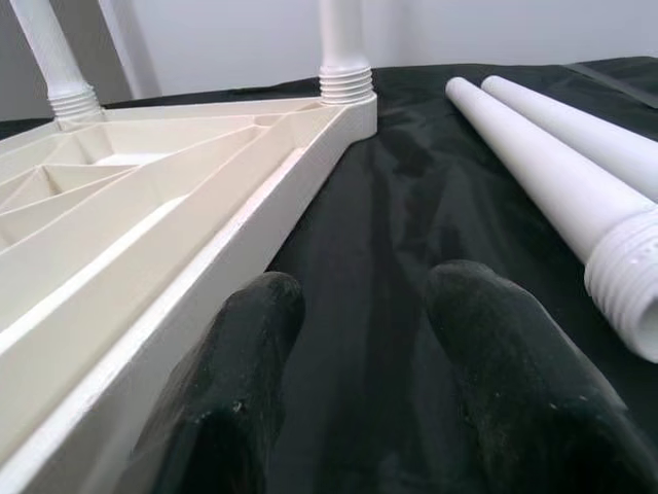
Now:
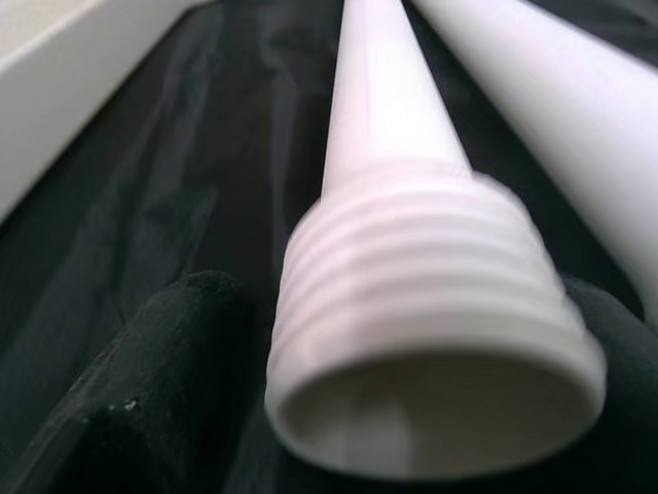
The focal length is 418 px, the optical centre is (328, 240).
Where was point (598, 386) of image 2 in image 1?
out of view
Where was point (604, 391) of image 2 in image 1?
out of view
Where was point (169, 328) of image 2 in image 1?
on the gripper
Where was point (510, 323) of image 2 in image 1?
out of view
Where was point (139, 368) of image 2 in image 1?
on the gripper
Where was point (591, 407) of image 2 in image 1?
out of view
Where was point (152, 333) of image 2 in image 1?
on the gripper
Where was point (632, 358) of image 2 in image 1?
on the gripper
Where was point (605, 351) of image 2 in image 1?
out of view
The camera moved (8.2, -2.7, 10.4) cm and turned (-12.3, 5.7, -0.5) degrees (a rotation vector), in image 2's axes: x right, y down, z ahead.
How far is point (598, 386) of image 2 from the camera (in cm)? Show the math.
Same point in image 1: out of view, so can't triangulate
Depth by eye ~ 6.2 cm
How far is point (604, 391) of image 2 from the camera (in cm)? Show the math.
Same point in image 1: out of view, so can't triangulate
Depth by eye ~ 6.2 cm
